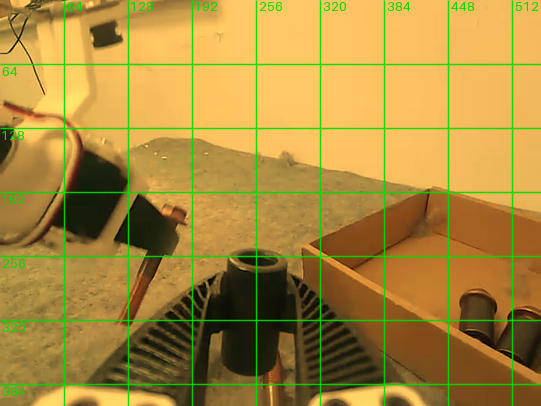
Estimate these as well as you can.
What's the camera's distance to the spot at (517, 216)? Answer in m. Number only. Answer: 0.277
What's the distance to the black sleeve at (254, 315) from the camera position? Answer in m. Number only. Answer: 0.116
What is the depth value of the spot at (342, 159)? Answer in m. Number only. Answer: 0.507
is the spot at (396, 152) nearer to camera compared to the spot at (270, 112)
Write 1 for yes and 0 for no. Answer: 1
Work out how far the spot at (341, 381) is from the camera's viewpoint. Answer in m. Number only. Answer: 0.079
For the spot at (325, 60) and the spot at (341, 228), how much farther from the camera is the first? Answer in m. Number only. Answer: 0.203
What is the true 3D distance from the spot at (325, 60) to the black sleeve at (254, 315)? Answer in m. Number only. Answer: 0.424
